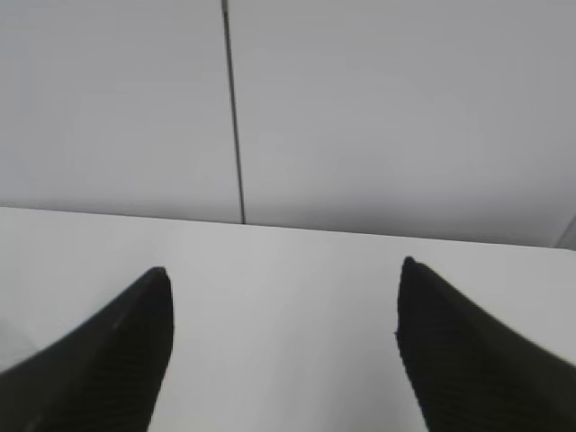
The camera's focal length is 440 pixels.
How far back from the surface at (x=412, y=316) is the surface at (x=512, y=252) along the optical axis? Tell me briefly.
35.1 centimeters more distance.
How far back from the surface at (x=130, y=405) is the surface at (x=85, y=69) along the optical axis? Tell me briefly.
31.4 centimeters more distance.
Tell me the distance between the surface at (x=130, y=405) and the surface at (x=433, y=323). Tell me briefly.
Straight line: 6.6 centimeters.
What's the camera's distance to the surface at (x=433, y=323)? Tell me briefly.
Depth: 10.1 centimeters.
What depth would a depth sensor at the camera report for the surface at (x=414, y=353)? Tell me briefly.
It's 11.0 centimeters away.
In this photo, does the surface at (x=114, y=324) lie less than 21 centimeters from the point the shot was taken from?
Yes.
